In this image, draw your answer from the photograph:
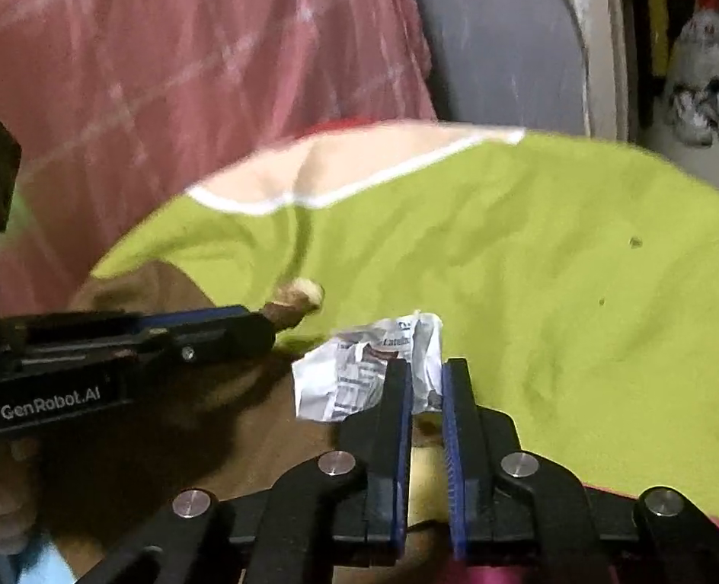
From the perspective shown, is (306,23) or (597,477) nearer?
(597,477)

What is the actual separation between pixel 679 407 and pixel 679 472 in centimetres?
2.3

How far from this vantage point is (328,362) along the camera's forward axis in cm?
14.3

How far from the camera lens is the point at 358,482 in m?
0.080

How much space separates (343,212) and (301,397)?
5.65 inches

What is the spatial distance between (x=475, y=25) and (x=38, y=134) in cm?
54.3

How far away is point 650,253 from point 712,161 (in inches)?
44.14

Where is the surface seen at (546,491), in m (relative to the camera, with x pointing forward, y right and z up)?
(0.071, 0.031, -0.035)

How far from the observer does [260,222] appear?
27.1 cm

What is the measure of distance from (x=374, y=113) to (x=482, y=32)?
217 millimetres

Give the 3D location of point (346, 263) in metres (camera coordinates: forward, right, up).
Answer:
(0.241, -0.007, 0.014)

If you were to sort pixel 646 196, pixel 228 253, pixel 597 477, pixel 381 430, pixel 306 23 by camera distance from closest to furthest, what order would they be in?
pixel 381 430, pixel 597 477, pixel 646 196, pixel 228 253, pixel 306 23

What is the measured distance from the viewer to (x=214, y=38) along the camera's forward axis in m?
0.331

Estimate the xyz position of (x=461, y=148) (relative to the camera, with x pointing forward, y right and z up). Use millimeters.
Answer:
(276, 62, 89)

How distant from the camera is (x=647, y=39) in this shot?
0.963 metres

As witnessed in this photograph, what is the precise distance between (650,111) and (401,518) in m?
1.460

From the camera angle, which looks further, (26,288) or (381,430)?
(26,288)

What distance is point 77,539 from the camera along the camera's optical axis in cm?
14.9

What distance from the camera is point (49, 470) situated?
0.574 feet

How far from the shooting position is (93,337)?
0.611 feet

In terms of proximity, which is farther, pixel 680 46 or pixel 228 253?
pixel 680 46

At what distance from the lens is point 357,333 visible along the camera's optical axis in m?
0.145

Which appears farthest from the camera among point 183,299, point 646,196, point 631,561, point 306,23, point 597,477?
point 306,23
